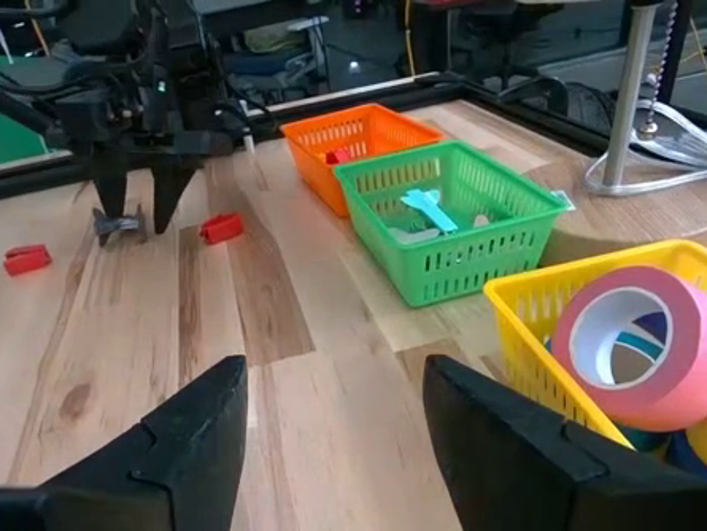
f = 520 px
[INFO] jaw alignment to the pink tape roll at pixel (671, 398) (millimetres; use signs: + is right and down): (120, 43)
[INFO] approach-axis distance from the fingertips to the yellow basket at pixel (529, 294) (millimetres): 148
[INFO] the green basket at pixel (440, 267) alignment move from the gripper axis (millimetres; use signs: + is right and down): (80, 47)
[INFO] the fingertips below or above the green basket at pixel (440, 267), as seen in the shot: below
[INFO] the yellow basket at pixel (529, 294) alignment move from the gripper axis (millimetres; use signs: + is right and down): (109, 40)
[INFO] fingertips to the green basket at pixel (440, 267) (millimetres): 229
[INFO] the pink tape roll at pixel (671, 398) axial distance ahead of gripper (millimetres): 57
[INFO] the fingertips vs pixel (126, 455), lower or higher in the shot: higher
